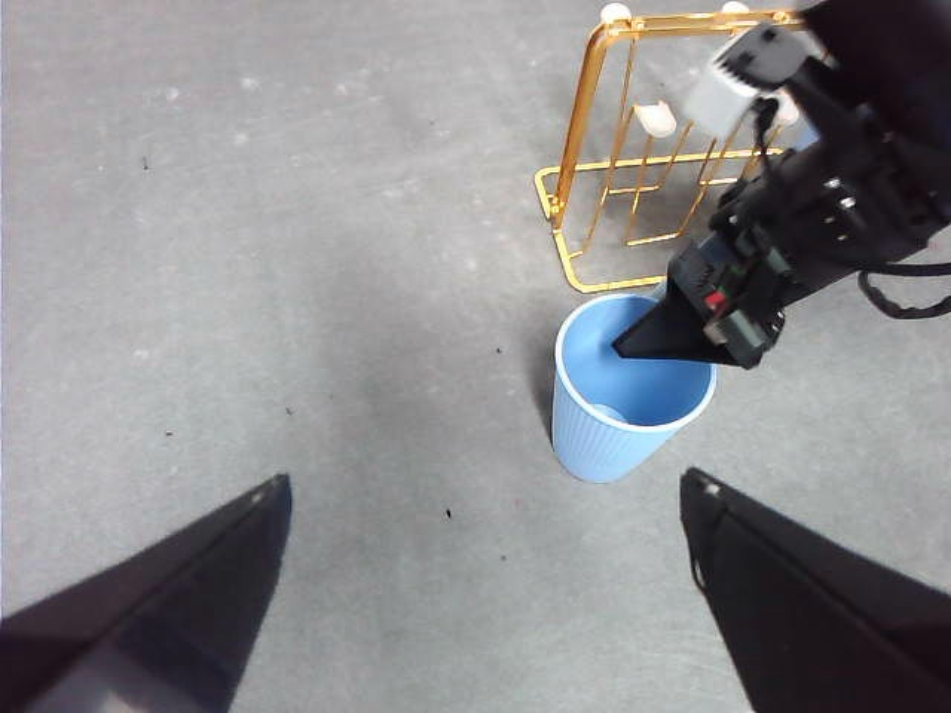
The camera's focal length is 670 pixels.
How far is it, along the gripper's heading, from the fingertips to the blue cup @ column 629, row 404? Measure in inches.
10.9 inches
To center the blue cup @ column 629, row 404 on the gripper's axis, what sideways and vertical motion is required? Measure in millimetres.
right by 91 millimetres; down by 107 millimetres
